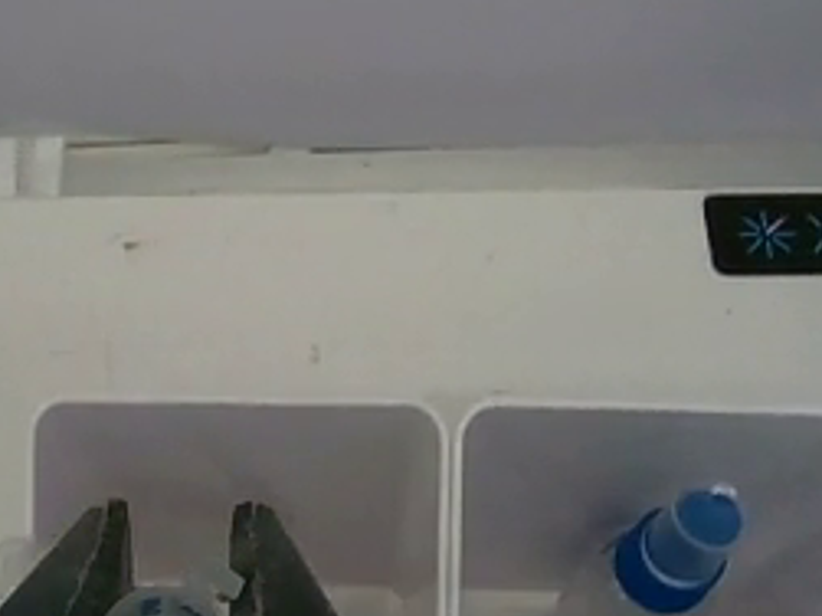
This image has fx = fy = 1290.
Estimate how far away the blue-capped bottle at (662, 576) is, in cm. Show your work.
Actual size ≈ 2.4 cm
Edges: (618, 540), (702, 608)
Size in the image = sqrt((702 - 618)^2 + (608 - 540)^2) = 108 px
Distance = focal length * actual size / size in the image = 1290 * 2.4 / 108 = 28.7 cm
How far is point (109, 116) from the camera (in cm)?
50.7
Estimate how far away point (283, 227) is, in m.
0.471
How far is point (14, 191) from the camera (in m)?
0.496
